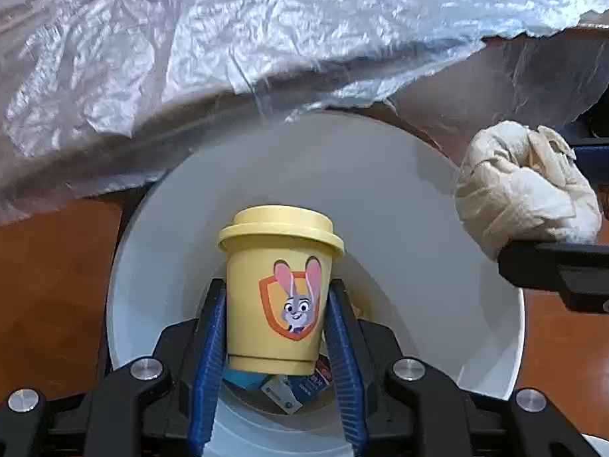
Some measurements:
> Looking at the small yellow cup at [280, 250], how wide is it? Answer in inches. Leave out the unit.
1.1
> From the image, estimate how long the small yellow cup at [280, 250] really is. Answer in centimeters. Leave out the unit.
4.5
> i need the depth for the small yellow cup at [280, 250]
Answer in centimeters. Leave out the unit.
10.5
